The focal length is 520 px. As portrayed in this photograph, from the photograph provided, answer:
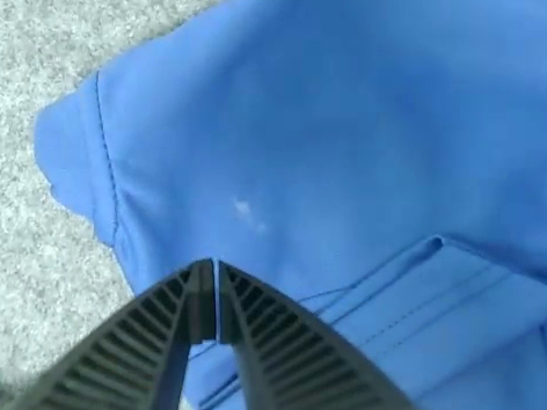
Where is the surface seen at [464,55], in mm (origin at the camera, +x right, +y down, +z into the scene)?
(65, -51, 182)

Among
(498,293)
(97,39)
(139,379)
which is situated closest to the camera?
(139,379)

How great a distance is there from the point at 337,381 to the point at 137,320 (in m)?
0.042

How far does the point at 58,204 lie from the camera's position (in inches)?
7.96

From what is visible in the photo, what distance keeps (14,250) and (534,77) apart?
0.203 meters

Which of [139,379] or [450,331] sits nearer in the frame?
[139,379]

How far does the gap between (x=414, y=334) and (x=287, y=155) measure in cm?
7.2

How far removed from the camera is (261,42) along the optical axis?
0.601ft

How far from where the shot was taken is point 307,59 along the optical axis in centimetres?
17.9

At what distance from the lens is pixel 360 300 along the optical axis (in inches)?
6.99

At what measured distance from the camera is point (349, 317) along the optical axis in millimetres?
178

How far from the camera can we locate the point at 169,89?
7.21 inches

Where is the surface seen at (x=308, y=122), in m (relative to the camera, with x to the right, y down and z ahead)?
(0.012, -0.028, 0.179)

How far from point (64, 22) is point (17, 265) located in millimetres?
98

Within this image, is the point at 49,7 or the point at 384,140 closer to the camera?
the point at 384,140

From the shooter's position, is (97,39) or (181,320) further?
(97,39)

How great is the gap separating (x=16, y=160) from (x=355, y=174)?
13.3 cm

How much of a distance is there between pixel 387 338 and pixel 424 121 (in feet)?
0.241

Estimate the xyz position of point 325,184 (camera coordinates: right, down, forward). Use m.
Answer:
(0.018, -0.007, 0.180)

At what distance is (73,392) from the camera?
8.5 cm

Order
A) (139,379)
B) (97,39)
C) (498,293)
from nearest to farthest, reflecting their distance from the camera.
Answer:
(139,379) < (498,293) < (97,39)

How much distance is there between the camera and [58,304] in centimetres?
20.5

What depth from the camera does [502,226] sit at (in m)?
0.177
